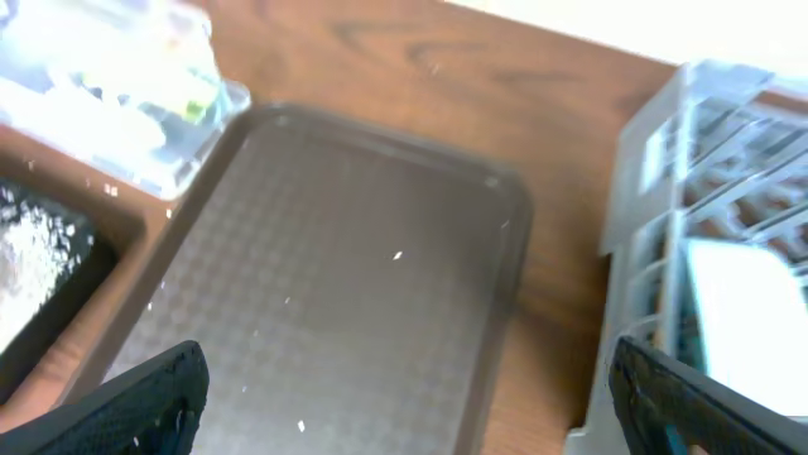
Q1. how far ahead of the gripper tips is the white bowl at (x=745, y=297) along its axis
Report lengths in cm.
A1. around 12.5 centimeters

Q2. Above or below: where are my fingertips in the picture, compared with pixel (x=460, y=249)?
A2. below

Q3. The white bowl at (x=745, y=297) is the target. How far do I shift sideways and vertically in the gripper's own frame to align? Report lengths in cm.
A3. right 19.8 centimeters, then down 6.4 centimeters

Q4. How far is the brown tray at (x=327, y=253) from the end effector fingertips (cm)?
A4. around 27.2 centimeters

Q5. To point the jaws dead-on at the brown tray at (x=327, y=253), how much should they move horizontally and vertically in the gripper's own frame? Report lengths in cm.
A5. left 6.5 centimeters, then down 10.0 centimeters

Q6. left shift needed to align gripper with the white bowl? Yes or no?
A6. no

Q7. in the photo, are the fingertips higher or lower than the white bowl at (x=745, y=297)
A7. lower

